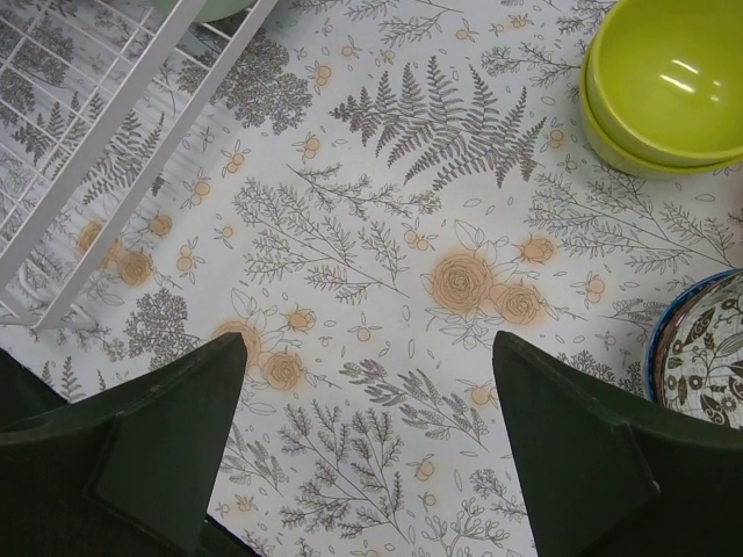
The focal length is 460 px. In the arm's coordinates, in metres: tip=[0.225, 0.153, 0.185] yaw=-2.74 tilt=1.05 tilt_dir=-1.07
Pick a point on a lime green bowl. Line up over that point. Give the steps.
Lime green bowl: at (666, 58)
Where the gripper would land: (410, 353)
Gap right in the image ≈ 0.163 m
Gap up in the image ≈ 0.179 m
Image right, in the arm's axes = (cos(yaw), sin(yaw)) = (cos(-2.74), sin(-2.74)) = (-0.920, -0.391)
Image up, in the arm's axes = (-sin(yaw), cos(yaw)) = (0.391, -0.920)
Move = gap right × image right + gap up × image up = 0.163 × (-0.920, -0.391) + 0.179 × (0.391, -0.920) = (-0.080, -0.228) m
Target = tip + move = (0.225, 0.153) + (-0.080, -0.228) = (0.145, -0.075) m
Length of the move = √((-0.080)² + (-0.228)²) = 0.242 m
Lined up before moving (within 0.02 m)? 0.242 ≥ 0.02, so no
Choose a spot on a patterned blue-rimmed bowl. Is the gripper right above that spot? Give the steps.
Patterned blue-rimmed bowl: at (648, 374)
Where the gripper would land: (410, 353)
Gap right in the image ≈ 0.129 m
Gap up in the image ≈ -0.013 m
Image right, in the arm's axes = (cos(yaw), sin(yaw)) = (cos(-2.74), sin(-2.74)) = (-0.920, -0.391)
Image up, in the arm's axes = (-sin(yaw), cos(yaw)) = (0.391, -0.920)
Move = gap right × image right + gap up × image up = 0.129 × (-0.920, -0.391) + (-0.013) × (0.391, -0.920) = (-0.124, -0.038) m
Target = tip + move = (0.225, 0.153) + (-0.124, -0.038) = (0.101, 0.115) m
Length of the move = √((-0.124)² + (-0.038)²) = 0.130 m
Lined up (within 0.02 m)? 0.130 ≥ 0.02, so no
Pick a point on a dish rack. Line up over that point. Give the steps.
Dish rack: at (86, 64)
Where the gripper would land: (410, 353)
Gap right in the image ≈ -0.279 m
Gap up in the image ≈ 0.246 m
Image right, in the arm's axes = (cos(yaw), sin(yaw)) = (cos(-2.74), sin(-2.74)) = (-0.920, -0.391)
Image up, in the arm's axes = (-sin(yaw), cos(yaw)) = (0.391, -0.920)
Move = gap right × image right + gap up × image up = -0.279 × (-0.920, -0.391) + 0.246 × (0.391, -0.920) = (0.353, -0.117) m
Target = tip + move = (0.225, 0.153) + (0.353, -0.117) = (0.578, 0.036) m
Length of the move = √(0.353² + (-0.117)²) = 0.372 m
Lined up before moving (within 0.02 m)? 0.372 ≥ 0.02, so no
